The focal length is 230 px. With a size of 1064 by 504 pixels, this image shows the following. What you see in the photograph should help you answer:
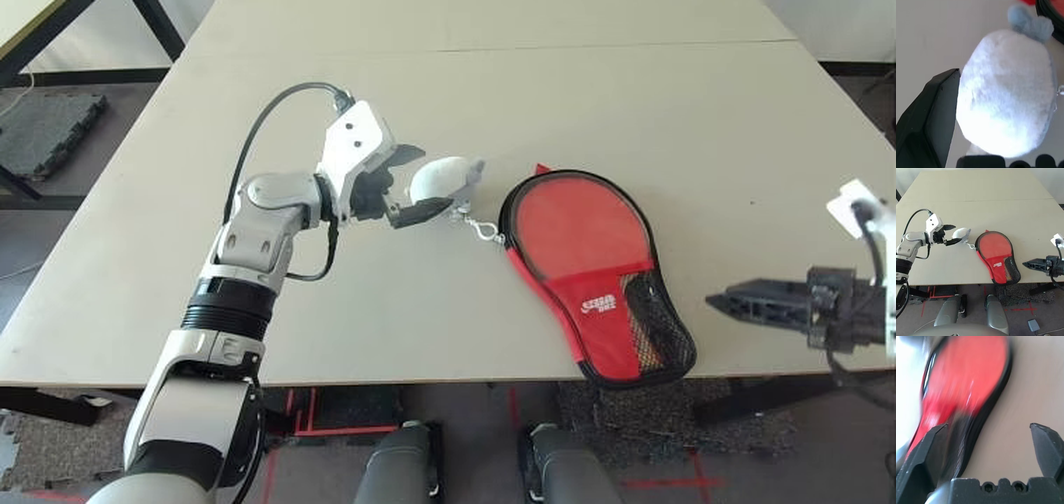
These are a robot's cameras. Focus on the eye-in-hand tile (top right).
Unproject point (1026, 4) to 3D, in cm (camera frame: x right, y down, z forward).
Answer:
(5.8, -10.0, 27.3)

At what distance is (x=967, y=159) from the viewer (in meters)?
0.068

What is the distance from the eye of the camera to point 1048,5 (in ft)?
0.769

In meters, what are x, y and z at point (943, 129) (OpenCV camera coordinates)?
(-0.015, 0.019, 0.098)

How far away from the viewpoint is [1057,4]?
9.44 inches

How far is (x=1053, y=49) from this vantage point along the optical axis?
0.227 metres

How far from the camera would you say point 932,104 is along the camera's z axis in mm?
91

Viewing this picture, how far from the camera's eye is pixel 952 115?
113 mm

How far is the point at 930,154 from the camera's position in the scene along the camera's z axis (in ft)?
0.284

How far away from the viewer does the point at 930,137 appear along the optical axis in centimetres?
8.3

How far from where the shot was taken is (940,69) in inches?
10.00

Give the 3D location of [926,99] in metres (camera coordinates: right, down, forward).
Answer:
(-0.021, 0.006, 0.094)
